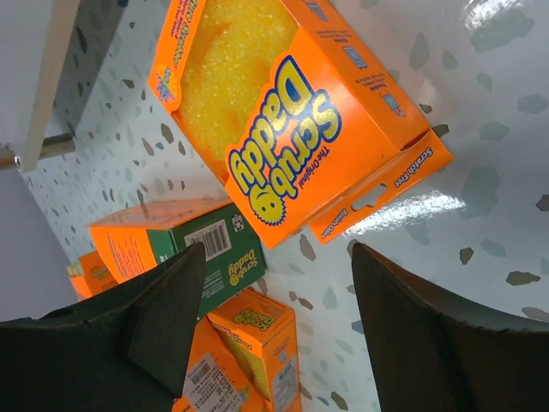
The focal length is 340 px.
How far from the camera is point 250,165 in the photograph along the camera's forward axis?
182mm

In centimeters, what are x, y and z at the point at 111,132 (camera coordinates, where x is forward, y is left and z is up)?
(35.6, 18.0, 8.4)

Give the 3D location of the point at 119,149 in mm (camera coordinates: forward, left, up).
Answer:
(361, 174, 66)

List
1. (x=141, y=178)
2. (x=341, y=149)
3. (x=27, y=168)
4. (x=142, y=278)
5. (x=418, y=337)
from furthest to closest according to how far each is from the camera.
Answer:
(x=27, y=168) > (x=141, y=178) > (x=341, y=149) > (x=142, y=278) > (x=418, y=337)

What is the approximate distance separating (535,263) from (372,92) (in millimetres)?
107

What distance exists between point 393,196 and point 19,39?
29.6 centimetres

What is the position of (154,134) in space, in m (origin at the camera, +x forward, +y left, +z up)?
(0.306, 0.115, 0.070)

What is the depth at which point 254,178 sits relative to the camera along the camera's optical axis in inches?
7.26

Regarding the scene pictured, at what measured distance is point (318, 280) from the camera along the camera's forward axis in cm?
24.5

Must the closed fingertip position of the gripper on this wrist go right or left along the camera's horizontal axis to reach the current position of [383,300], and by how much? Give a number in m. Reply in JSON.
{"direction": "right", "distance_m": 0.033}

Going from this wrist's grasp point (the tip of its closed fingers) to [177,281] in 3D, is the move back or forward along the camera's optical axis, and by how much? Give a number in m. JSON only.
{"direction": "back", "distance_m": 0.041}

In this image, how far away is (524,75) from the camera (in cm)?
12.9

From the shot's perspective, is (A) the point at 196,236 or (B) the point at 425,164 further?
(A) the point at 196,236

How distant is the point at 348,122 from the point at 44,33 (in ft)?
0.735

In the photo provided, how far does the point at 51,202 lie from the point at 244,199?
57.3 centimetres

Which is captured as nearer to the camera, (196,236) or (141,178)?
(196,236)

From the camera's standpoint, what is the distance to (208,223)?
232 mm

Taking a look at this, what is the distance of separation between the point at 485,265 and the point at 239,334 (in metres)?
0.179

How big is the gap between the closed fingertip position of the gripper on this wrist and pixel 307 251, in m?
0.094

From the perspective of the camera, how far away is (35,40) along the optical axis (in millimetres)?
237

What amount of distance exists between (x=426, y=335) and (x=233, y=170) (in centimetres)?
14.2

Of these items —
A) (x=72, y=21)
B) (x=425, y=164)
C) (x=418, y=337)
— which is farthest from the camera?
(x=72, y=21)

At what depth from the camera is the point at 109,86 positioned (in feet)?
1.059

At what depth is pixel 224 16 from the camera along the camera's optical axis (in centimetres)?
15.5

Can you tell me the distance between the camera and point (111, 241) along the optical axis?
27.4 centimetres

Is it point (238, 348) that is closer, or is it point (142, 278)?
point (142, 278)

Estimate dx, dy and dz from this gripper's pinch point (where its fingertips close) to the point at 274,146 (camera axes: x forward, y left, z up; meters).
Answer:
(0.017, 0.002, 0.050)
